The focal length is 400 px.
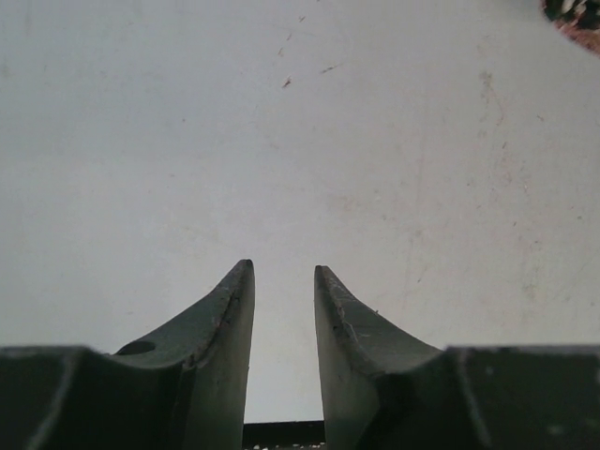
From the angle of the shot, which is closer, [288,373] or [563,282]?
[288,373]

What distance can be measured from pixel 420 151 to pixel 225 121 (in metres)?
0.144

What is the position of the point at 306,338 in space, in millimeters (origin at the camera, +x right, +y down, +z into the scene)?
(4, 85, 299)

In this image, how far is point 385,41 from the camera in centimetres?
28.8

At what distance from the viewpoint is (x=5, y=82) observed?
0.240 m

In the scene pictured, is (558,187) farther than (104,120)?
Yes

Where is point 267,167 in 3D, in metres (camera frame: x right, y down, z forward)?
(-0.023, -0.040, 0.280)

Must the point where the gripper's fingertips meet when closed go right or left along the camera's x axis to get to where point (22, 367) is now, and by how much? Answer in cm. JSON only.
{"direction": "left", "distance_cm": 1.6}

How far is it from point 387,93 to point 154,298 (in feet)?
0.720

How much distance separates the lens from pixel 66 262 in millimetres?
259

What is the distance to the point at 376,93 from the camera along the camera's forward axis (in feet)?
0.952

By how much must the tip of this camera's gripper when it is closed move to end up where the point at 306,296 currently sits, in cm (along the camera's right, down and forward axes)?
(1.2, 3.5, 14.7)

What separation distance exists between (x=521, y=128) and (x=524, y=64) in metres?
0.049

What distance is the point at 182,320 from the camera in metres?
0.091

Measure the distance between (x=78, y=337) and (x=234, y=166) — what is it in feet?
0.515

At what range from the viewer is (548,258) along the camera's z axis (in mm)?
336

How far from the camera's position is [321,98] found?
0.926 ft

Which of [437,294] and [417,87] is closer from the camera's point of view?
[417,87]

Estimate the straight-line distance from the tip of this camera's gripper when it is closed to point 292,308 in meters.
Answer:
0.152

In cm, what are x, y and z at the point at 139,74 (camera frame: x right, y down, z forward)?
(-10.4, -9.7, 25.6)

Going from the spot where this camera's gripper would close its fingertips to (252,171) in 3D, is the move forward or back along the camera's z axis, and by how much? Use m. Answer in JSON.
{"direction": "forward", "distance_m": 0.129}

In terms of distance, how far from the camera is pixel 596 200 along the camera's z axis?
339 millimetres

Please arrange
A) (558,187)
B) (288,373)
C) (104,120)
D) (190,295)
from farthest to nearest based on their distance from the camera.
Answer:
(558,187)
(288,373)
(190,295)
(104,120)

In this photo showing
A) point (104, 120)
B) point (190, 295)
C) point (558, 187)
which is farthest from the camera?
point (558, 187)

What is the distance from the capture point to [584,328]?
0.351 meters

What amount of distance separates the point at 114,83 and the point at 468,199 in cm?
26.6

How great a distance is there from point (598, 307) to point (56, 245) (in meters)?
0.430
